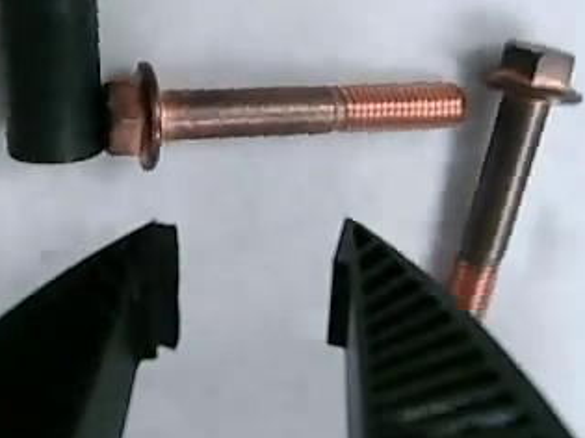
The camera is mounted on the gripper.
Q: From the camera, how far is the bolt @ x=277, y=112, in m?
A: It's about 0.166 m away.
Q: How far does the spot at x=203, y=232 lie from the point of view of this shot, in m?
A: 0.181 m or so.
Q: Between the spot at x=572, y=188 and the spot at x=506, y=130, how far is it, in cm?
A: Somewhere around 2.9 cm.
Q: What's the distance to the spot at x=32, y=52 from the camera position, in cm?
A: The spot at x=32, y=52 sits about 14.5 cm away.
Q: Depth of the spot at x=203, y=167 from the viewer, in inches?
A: Roughly 6.9 in from the viewpoint.
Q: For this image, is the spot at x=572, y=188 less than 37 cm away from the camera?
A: Yes.
